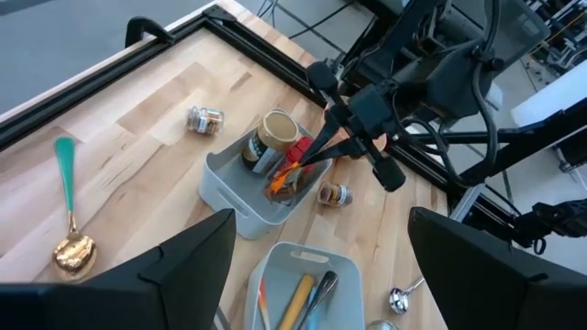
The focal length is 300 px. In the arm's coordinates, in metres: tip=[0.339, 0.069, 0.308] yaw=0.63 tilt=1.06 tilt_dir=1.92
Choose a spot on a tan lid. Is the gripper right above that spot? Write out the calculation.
Tan lid: at (274, 136)
Where the gripper would land: below the picture
Error right in the picture: about 0.058 m
Error up in the picture: about 0.242 m
Picture right, in the arm's axes = (cos(yaw), sin(yaw)) = (cos(0.63), sin(0.63)) = (0.808, 0.589)
Picture up, in the arm's axes = (-sin(yaw), cos(yaw)) = (-0.589, 0.808)
Move = error right * picture right + error up * picture up = 0.058 * (0.808, 0.589) + 0.242 * (-0.589, 0.808) = (-0.096, 0.230) m
Goal = tip + move = (0.339, 0.069) + (-0.096, 0.230) = (0.243, 0.299) m
Distance to move = sqrt((-0.096)^2 + 0.230^2) = 0.249 m
Lined up (within 0.02 m)? 0.249 >= 0.02, so no
